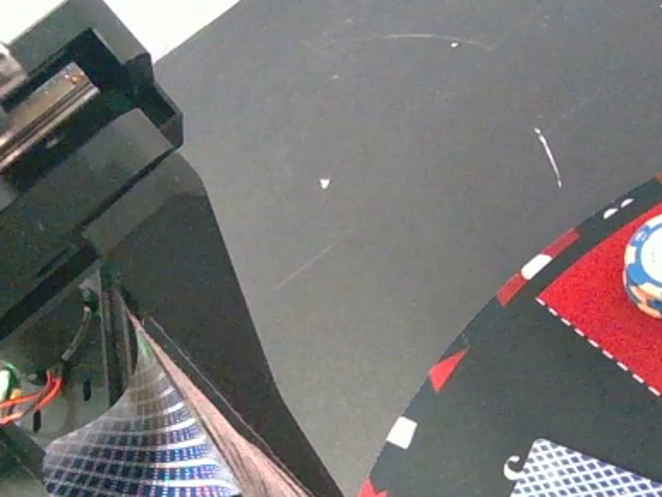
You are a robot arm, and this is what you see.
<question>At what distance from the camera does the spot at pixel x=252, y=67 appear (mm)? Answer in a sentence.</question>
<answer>The range from the camera to the spot at pixel x=252, y=67 is 506mm.</answer>
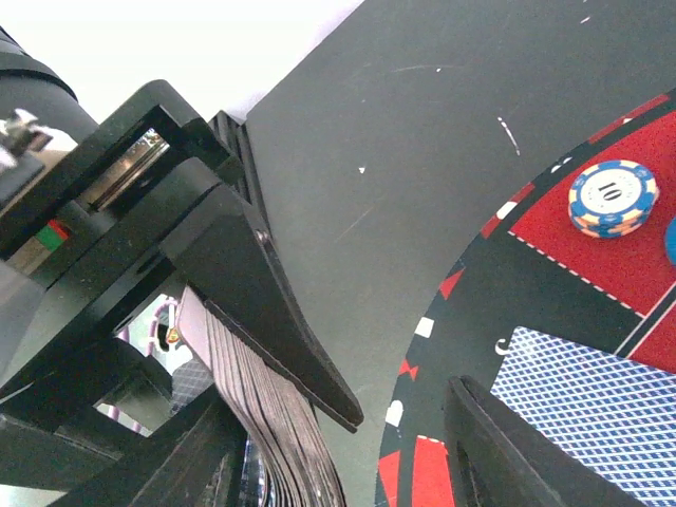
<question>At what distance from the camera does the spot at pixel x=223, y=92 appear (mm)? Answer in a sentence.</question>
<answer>The range from the camera to the spot at pixel x=223, y=92 is 602mm.</answer>
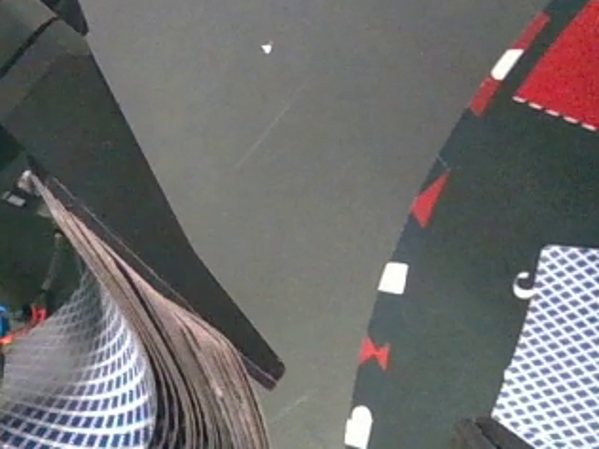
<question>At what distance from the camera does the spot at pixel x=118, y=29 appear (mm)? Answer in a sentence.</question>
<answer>The range from the camera to the spot at pixel x=118, y=29 is 525mm.</answer>
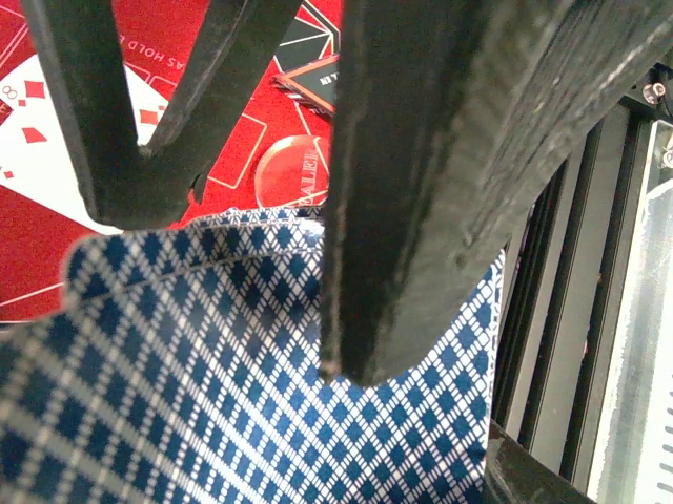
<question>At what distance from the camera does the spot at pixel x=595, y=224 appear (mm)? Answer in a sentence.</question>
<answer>The range from the camera to the spot at pixel x=595, y=224 is 277mm.</answer>
